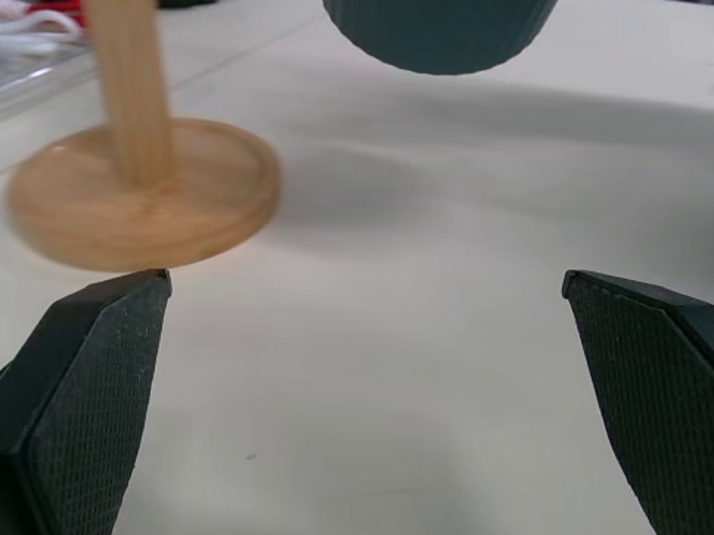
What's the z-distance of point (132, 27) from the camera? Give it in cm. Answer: 24.3 cm, roughly.
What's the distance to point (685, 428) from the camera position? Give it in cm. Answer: Looks like 7.3 cm.
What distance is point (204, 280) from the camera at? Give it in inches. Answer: Its depth is about 9.6 in.
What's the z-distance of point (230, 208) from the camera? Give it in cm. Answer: 27.3 cm.
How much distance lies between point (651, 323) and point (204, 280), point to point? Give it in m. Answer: Looks like 0.194 m.
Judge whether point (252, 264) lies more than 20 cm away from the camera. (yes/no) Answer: yes
